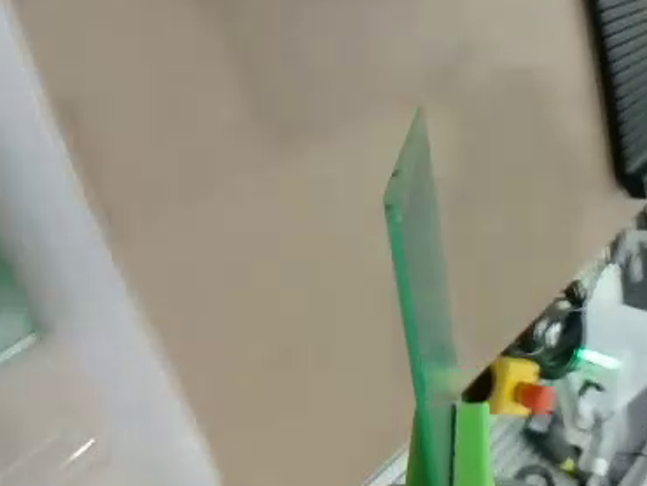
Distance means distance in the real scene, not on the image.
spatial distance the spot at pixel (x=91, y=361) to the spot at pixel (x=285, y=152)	18.8 cm.
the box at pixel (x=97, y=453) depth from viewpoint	36.1 cm.
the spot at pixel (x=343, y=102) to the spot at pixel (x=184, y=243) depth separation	6.9 cm.
